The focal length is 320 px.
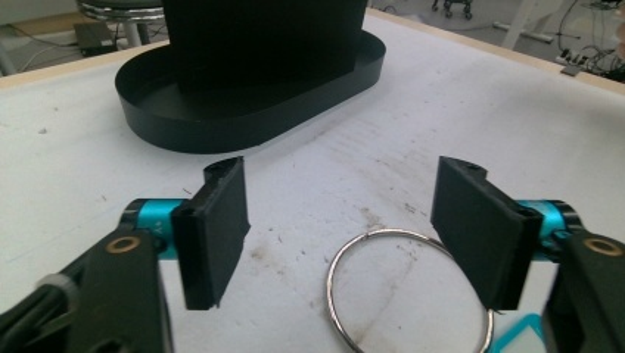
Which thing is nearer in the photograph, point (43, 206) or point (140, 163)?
point (43, 206)

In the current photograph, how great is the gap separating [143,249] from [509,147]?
1.016ft

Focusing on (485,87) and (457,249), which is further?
(485,87)

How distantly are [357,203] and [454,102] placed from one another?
0.202 meters

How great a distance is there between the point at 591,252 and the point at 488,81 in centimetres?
39.1

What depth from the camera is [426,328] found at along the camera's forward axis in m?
0.159

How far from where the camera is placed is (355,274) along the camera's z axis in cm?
17.8

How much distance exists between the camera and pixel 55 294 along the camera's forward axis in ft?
0.199

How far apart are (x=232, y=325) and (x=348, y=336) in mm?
56

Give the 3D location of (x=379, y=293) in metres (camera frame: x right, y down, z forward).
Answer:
(0.036, 0.063, 0.171)

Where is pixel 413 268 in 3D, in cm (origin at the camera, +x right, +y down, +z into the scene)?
(5.8, 5.3, 18.4)

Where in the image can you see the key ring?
[347,259]

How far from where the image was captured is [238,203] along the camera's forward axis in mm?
96

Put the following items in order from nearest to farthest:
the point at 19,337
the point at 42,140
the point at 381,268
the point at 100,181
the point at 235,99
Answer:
the point at 19,337, the point at 381,268, the point at 100,181, the point at 42,140, the point at 235,99

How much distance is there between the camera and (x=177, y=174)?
0.226 metres

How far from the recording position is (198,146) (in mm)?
239

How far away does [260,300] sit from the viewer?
0.533 feet

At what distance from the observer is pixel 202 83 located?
310 mm
